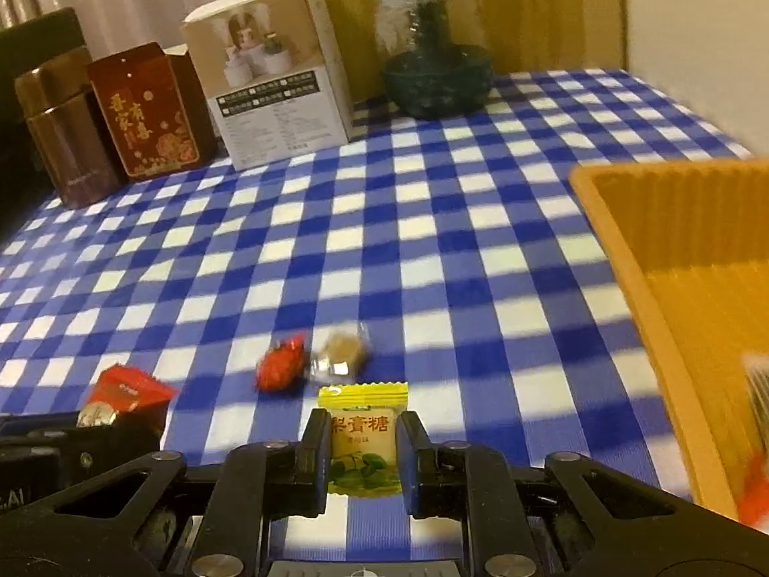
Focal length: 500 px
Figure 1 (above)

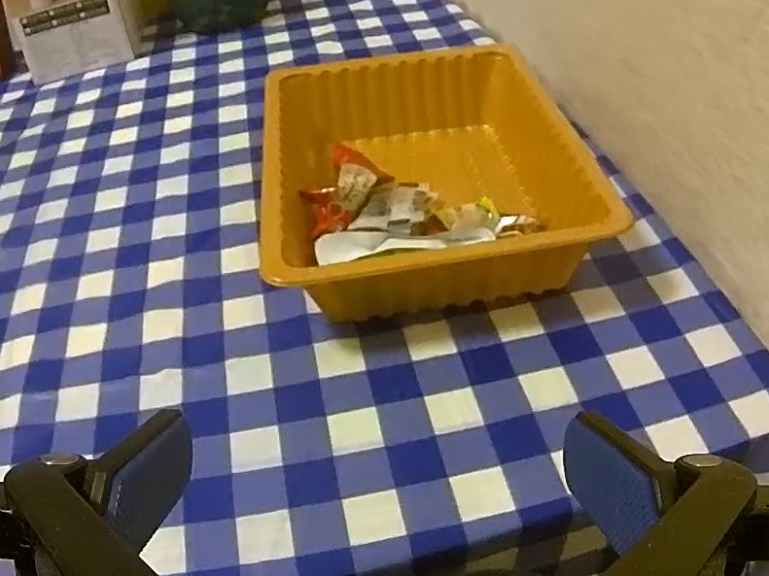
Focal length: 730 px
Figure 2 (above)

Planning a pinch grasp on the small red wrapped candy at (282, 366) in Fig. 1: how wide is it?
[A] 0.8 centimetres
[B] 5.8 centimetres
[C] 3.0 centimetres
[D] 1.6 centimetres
C
